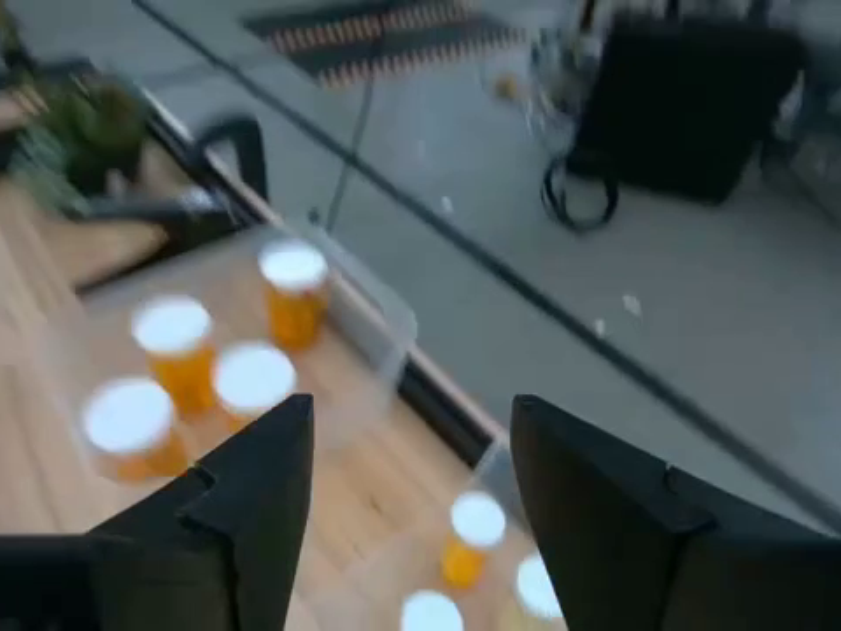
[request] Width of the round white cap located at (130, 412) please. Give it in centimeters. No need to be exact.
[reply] 5 centimeters
